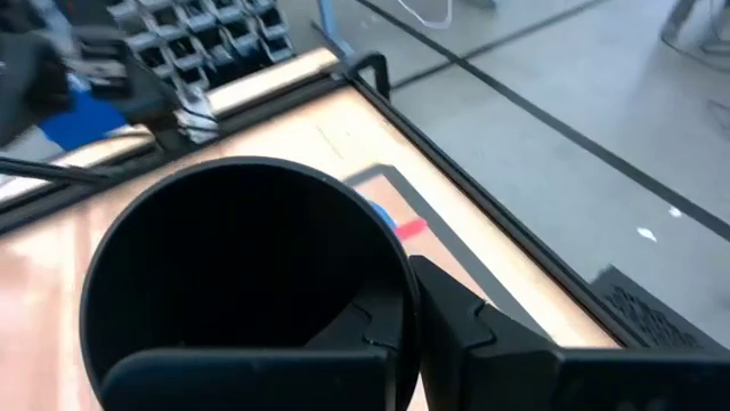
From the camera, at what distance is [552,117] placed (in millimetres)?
1872

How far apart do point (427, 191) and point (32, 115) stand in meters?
0.450

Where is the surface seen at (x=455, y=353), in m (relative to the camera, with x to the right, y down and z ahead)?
(0.015, 0.025, 0.063)

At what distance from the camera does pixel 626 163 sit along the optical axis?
1614 millimetres

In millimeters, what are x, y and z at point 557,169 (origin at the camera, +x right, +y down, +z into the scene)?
(853, -172, 1641)

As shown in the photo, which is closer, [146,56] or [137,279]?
[137,279]

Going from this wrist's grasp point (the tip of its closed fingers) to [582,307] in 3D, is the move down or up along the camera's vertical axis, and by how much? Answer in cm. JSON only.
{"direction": "down", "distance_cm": 9.6}

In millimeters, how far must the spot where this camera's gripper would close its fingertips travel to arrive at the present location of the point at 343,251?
24

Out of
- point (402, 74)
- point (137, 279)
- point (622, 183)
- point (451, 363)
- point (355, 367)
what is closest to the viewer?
point (355, 367)

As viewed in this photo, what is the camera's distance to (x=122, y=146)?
72.6 cm

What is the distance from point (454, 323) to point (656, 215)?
1.761m

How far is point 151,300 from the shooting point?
0.324ft

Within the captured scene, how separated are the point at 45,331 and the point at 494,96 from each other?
208.9 centimetres

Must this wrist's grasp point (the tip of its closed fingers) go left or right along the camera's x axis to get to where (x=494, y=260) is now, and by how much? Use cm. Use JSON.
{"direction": "right", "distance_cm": 15.4}

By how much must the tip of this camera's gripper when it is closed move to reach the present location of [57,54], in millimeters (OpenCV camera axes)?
(-228, -127, 147)

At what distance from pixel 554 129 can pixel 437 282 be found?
78.48 inches

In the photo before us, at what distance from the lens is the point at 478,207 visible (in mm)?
529

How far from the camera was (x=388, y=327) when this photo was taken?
64 millimetres

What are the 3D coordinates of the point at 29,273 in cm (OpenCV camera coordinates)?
(-52.2, 10.1, 56.1)

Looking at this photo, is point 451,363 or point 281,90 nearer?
point 451,363

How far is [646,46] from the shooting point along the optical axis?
2173mm

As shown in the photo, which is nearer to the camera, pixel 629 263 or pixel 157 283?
pixel 157 283

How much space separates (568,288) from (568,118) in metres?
1.724

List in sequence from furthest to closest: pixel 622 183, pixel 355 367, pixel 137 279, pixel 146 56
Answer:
pixel 146 56 → pixel 622 183 → pixel 137 279 → pixel 355 367

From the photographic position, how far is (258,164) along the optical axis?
0.283 feet

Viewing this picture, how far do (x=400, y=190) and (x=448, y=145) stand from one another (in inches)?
53.13

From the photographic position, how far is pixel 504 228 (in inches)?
19.46
